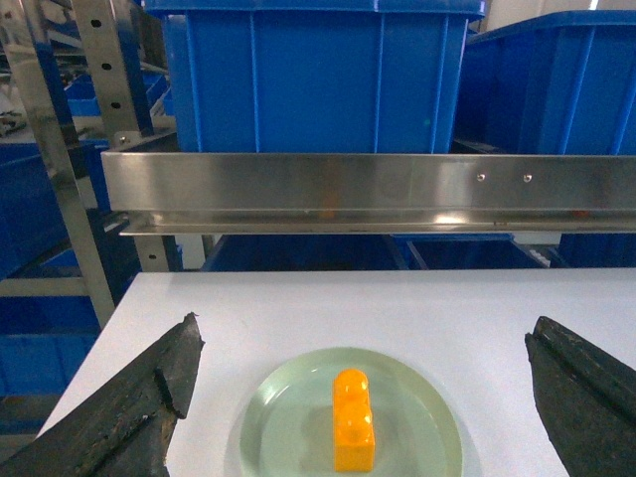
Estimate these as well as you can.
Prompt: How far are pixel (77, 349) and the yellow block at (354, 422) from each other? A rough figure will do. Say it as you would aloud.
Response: eighty-four centimetres

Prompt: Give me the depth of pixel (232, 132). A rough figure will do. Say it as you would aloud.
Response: forty-five centimetres

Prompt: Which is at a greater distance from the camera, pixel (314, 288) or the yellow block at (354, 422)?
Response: pixel (314, 288)

